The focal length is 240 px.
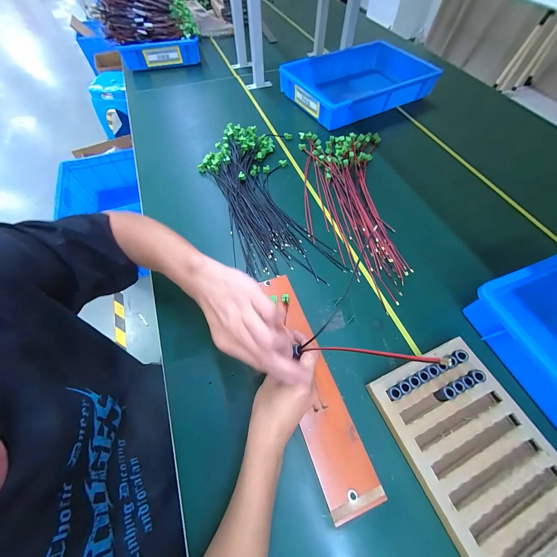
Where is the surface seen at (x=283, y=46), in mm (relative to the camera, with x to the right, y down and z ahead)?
(24, -1063, 1097)

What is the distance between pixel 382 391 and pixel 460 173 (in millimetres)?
621

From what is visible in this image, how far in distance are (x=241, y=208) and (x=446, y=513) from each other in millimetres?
573

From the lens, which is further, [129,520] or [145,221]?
[145,221]

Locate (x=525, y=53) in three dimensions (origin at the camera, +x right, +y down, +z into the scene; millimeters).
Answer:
(1750, -1591, 1695)

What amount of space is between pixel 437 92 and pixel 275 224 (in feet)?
2.719

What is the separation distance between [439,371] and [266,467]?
27.2cm

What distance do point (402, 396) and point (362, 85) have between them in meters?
1.057

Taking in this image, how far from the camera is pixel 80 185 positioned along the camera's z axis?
103.5cm

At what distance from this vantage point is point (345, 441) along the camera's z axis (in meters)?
0.327

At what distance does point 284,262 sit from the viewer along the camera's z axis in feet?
1.580

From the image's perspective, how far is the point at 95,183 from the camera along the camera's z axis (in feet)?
3.474

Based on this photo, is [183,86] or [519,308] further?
[183,86]

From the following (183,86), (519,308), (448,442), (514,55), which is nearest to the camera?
(448,442)

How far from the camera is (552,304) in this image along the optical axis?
0.436 m

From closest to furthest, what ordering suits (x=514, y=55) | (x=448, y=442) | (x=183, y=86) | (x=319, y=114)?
(x=448, y=442) → (x=319, y=114) → (x=183, y=86) → (x=514, y=55)

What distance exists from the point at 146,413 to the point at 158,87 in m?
0.975

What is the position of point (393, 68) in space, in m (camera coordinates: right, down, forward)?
(0.408, -0.749, 0.853)

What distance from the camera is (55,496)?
187 millimetres

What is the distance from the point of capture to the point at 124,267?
354mm

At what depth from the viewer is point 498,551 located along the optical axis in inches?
10.32

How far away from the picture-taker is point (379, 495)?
0.981ft

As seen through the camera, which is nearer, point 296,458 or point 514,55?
point 296,458
